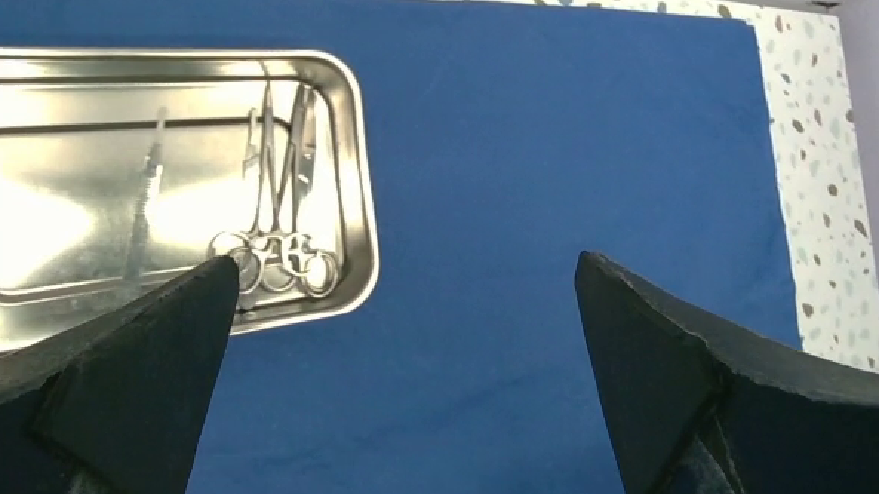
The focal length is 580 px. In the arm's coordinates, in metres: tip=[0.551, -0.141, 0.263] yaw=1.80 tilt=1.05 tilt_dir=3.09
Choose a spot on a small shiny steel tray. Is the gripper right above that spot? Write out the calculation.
Small shiny steel tray: pixel (119, 166)
Going straight down, the gripper lands at: (256, 254)
Offset right in the image ≈ -0.080 m
Offset up in the image ≈ 0.050 m
Image right, in the arm's axes = (cos(yaw), sin(yaw)) = (cos(1.80), sin(1.80)) = (-0.227, 0.974)
Image up, in the arm's axes = (-sin(yaw), cos(yaw)) = (-0.974, -0.227)
Move = offset right · image right + offset up · image up = -0.080 · (-0.227, 0.974) + 0.050 · (-0.974, -0.227) = (-0.031, -0.089) m
Target = tip + move = (0.551, -0.141) + (-0.031, -0.089) = (0.520, -0.230) m
Distance to move = √((-0.031)² + (-0.089)²) = 0.094 m
Lined up (within 0.02 m)? 0.094 ≥ 0.02, so no
